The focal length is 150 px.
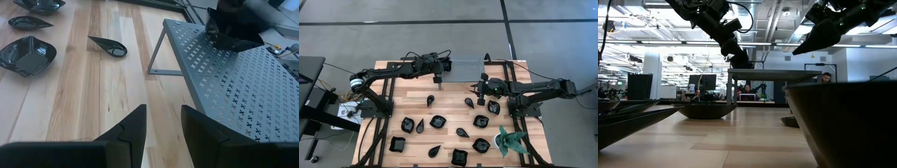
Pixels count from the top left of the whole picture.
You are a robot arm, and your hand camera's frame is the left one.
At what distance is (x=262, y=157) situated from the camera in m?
0.039

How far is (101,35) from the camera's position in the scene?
1.360 ft

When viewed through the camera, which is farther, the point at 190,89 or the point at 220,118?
the point at 190,89

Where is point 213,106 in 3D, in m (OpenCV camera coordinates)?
(0.073, 0.025, 0.174)

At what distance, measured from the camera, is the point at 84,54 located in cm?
35.3

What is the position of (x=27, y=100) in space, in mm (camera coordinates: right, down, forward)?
(-206, 27, 255)

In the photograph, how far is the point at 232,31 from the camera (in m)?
0.263

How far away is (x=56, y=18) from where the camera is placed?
0.408 m

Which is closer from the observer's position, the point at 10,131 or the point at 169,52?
the point at 10,131

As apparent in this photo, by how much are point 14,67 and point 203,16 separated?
65.8cm

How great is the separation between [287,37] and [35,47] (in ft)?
15.789

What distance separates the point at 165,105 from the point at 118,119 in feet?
0.345

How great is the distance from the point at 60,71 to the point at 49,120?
0.108 meters

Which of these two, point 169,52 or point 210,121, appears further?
point 169,52

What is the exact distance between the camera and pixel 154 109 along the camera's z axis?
0.313 m

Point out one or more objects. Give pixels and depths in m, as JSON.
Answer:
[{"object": "glossy black teardrop plate", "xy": [108, 46], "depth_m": 0.375}]

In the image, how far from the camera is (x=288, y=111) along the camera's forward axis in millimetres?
207

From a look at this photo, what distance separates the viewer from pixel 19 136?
220 mm
